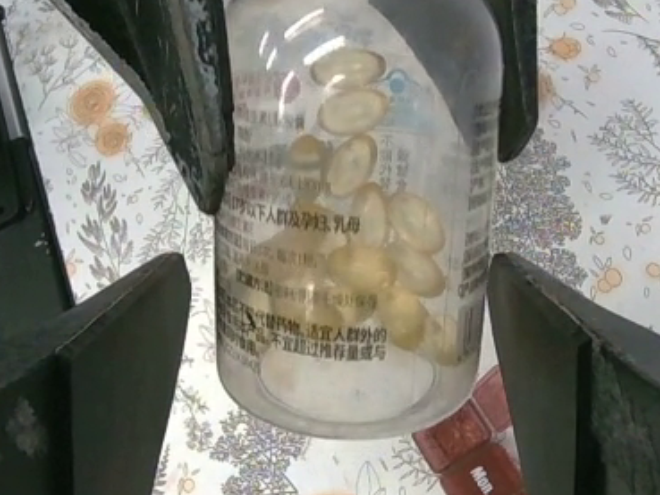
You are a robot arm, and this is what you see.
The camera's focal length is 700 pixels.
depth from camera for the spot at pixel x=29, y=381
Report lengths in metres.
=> 0.084 metres
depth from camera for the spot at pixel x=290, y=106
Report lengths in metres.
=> 0.104 metres
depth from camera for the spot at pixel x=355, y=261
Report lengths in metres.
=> 0.109 metres
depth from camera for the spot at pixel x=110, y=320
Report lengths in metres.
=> 0.106 metres
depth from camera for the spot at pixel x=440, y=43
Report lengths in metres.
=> 0.105 metres
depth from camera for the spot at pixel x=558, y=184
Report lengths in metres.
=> 0.447 metres
